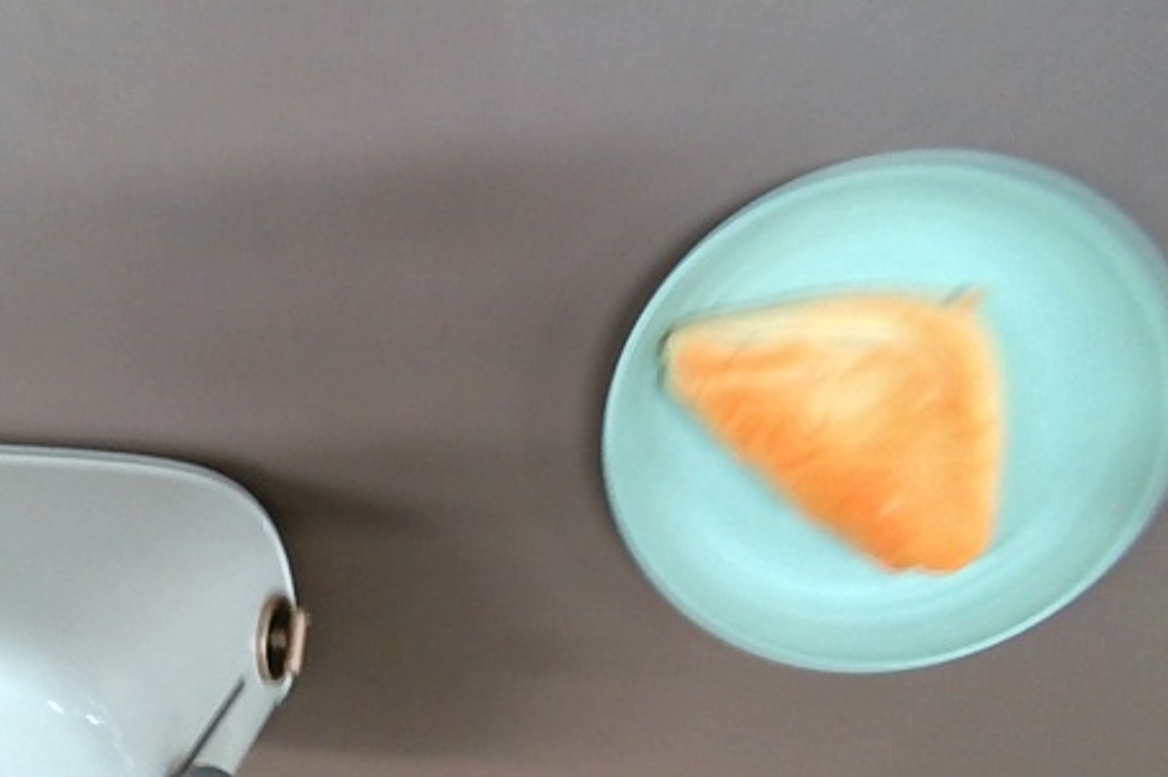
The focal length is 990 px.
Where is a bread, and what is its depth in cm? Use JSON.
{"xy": [857, 400], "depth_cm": 33.4}
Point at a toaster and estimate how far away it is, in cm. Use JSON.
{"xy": [90, 609], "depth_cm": 33.9}
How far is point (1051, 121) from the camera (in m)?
0.326
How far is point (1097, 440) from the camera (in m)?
0.358
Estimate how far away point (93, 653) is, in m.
0.327
